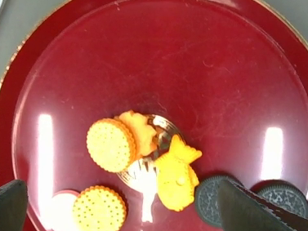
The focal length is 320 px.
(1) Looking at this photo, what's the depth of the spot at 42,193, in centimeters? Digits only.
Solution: 30
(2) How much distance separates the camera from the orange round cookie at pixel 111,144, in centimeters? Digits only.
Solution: 27
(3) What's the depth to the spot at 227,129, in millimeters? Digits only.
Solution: 279
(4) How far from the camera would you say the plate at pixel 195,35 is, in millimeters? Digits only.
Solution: 284
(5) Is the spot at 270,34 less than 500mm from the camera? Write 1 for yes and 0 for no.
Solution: 1
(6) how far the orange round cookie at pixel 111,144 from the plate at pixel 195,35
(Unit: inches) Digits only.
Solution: 5
